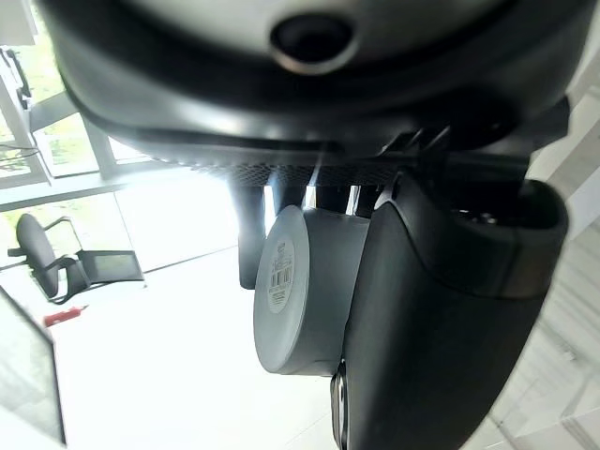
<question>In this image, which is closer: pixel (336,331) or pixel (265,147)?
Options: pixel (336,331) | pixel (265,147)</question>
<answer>pixel (265,147)</answer>
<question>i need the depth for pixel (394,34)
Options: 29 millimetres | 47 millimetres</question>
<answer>47 millimetres</answer>
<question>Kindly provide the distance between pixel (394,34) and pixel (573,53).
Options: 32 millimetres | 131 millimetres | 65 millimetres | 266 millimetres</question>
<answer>32 millimetres</answer>
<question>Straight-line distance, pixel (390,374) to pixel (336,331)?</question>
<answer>23 millimetres</answer>
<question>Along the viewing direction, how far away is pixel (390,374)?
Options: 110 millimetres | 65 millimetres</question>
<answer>65 millimetres</answer>
